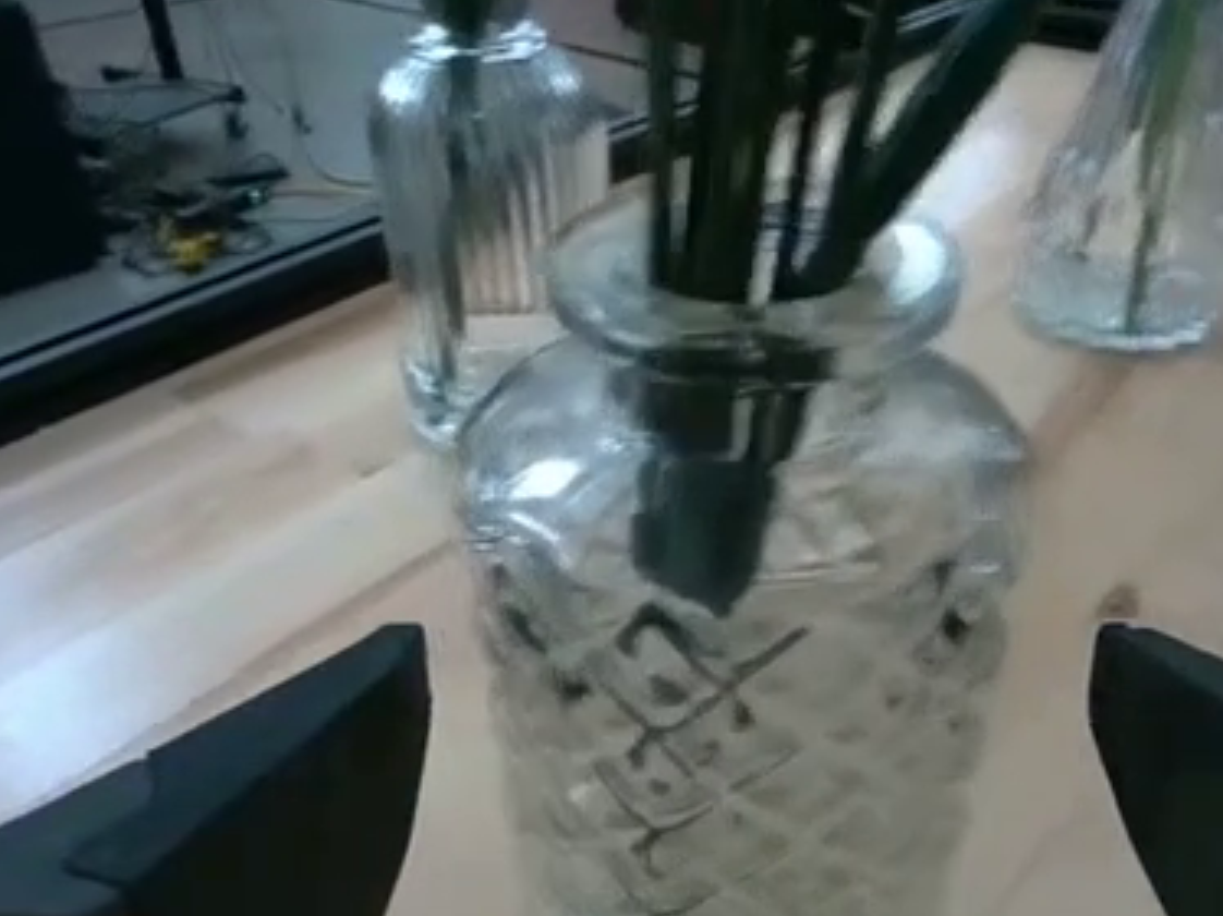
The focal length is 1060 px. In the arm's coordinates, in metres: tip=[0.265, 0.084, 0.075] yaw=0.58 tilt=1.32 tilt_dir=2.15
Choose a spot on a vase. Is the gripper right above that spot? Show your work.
Vase: at (743, 639)
Spot straight below the gripper: (768, 669)
Gap right in the picture ≈ -0.004 m
Gap up in the picture ≈ -0.007 m (as if seen from straight overhead; perspective puts the point's pixel above the landing spot)
Picture right, in the arm's axes = (cos(yaw), sin(yaw)) = (cos(0.58), sin(0.58)) = (0.836, 0.548)
Picture up, in the arm's axes = (-sin(yaw), cos(yaw)) = (-0.548, 0.836)
Move = gap right · picture right + gap up · picture up = -0.004 · (0.836, 0.548) + (-0.007) · (-0.548, 0.836) = (0.000, -0.008) m
Goal = tip + move = (0.265, 0.084) + (0.000, -0.008) = (0.265, 0.076) m
Length of the move = √(0.000² + (-0.008)²) = 0.008 m
Lined up (within 0.02 m)? 0.008 < 0.02, so yes
